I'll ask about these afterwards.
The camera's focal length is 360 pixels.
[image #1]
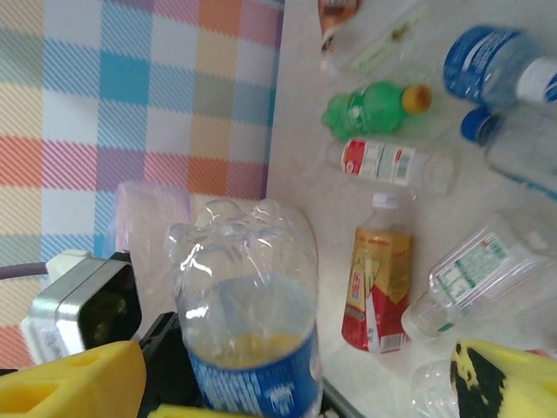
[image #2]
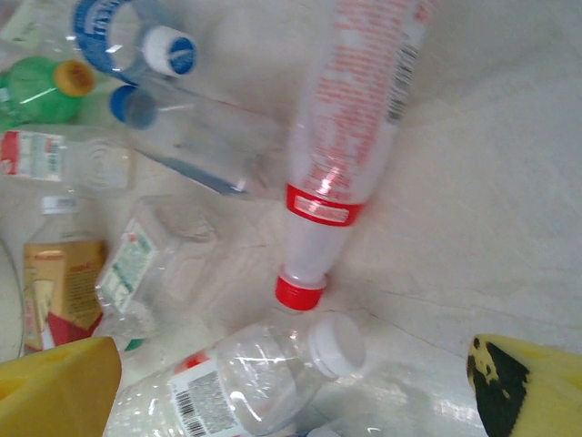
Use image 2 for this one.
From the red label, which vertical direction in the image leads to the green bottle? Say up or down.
Up.

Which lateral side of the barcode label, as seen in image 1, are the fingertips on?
Left.

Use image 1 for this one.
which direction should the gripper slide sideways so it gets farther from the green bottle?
Left.

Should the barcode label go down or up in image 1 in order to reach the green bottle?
Up.

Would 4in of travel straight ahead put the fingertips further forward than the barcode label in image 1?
No.

